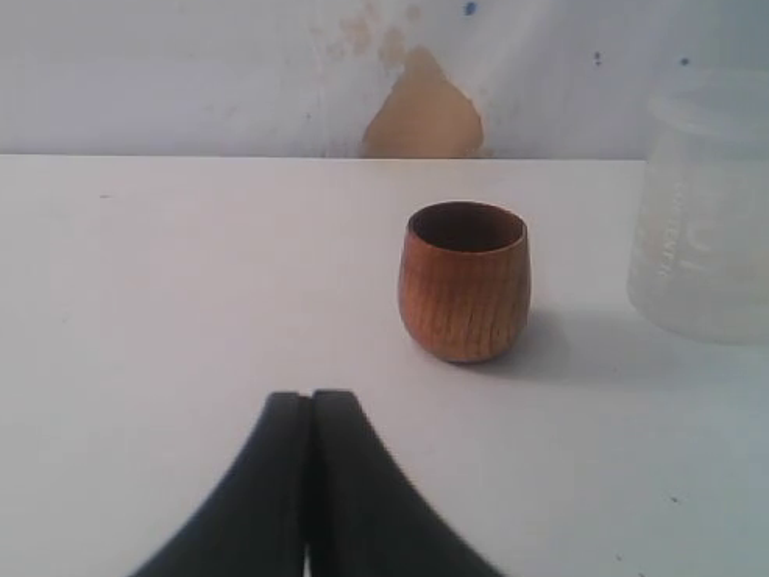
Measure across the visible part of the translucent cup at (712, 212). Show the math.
Real size ≈ 16.3 cm
Edge pixels: (712, 70), (712, 340)
Size in pixels = 340 − 70 = 270 px
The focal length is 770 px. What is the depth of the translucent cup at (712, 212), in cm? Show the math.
Distance from the camera = focal length × real size ÷ size in pixels = 770 × 16.3 ÷ 270 = 46.5 cm
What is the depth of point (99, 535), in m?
0.348
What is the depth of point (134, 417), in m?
0.418
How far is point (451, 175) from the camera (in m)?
0.696
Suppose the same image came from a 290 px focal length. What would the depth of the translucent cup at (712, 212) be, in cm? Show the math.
Distance from the camera = focal length × real size ÷ size in pixels = 290 × 16.3 ÷ 270 = 17.5 cm
